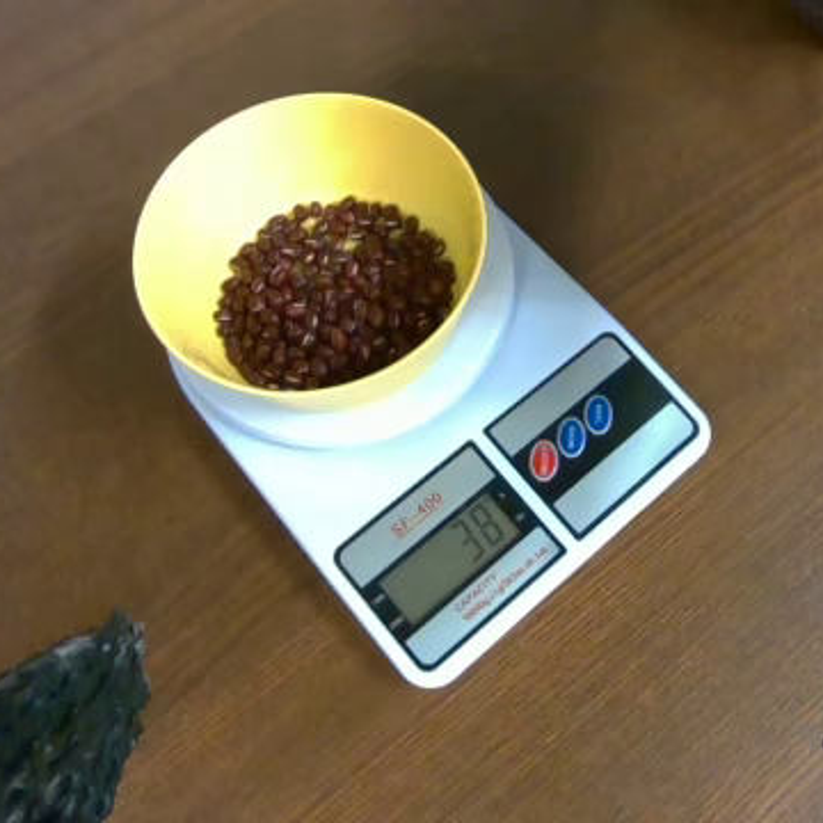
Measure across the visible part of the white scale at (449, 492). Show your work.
Physical size ≈ 15.1 cm
Edge pixels: (294, 536), (591, 299)
Apparent size = √((591 - 294)² + (536 - 299)²) = 380 px
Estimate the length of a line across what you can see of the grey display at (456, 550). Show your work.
Physical size ≈ 5.1 cm
Edge pixels: (395, 603), (502, 513)
Apparent size = √((502 - 395)² + (603 - 513)²) = 140 px
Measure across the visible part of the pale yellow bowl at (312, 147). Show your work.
Physical size ≈ 11.6 cm
Edge pixels: (151, 193), (467, 298)
Apparent size = √((467 - 151)² + (298 - 193)²) = 333 px
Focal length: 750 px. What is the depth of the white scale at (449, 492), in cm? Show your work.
Depth = focal length × physical size / apparent size = 750 × 15.1 / 380 = 29.8 cm
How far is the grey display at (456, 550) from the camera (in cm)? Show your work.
Depth = focal length × physical size / apparent size = 750 × 5.1 / 140 = 27.3 cm
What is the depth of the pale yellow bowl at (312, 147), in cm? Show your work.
Depth = focal length × physical size / apparent size = 750 × 11.6 / 333 = 26.1 cm
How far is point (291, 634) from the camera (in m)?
0.283
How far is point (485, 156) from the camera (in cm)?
36.7
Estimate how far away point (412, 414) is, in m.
0.278
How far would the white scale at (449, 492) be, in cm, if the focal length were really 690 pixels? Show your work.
Depth = focal length × physical size / apparent size = 690 × 15.1 / 380 = 27.4 cm
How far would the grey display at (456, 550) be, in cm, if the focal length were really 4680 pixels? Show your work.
Depth = focal length × physical size / apparent size = 4680 × 5.1 / 140 = 170.5 cm
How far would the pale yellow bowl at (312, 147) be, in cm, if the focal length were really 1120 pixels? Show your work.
Depth = focal length × physical size / apparent size = 1120 × 11.6 / 333 = 39.0 cm
